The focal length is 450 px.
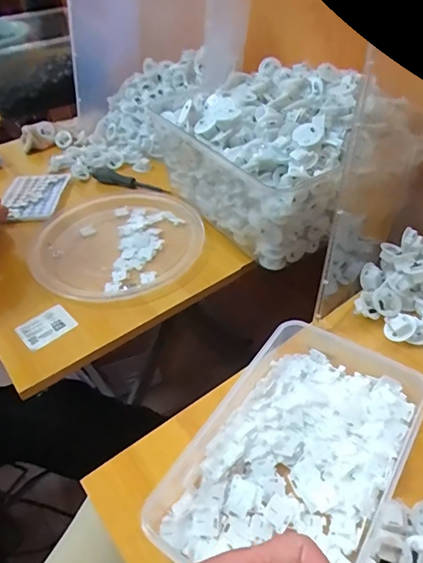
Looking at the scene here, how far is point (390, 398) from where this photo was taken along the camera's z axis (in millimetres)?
397

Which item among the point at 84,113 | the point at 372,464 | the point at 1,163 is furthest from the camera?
the point at 84,113

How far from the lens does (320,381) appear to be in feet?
1.411

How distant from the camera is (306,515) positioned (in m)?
0.348

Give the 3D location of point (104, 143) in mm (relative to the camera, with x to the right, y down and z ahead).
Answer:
(-205, -265, 854)

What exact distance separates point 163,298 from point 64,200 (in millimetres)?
302

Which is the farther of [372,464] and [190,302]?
[190,302]

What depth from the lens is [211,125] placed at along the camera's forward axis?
1.862 feet

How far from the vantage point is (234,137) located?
0.550 metres

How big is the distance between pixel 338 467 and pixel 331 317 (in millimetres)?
183

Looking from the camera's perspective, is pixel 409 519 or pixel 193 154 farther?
pixel 193 154

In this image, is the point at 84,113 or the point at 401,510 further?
the point at 84,113

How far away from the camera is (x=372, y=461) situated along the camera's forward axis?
36.2cm

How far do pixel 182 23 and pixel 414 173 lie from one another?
2.034 feet

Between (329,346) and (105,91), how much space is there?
2.620 feet

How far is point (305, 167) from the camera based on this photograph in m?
0.484

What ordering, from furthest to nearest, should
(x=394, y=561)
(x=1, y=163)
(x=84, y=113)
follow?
1. (x=84, y=113)
2. (x=1, y=163)
3. (x=394, y=561)

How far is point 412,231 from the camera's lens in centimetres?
50.1

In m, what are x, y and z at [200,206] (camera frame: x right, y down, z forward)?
(-0.016, -0.108, 0.645)

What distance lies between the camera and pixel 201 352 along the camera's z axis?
37.63 inches

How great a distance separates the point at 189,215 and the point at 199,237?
92mm

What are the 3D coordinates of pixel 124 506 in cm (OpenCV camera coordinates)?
(-7.6, 19.8, 39.1)

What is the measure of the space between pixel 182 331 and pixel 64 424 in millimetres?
332
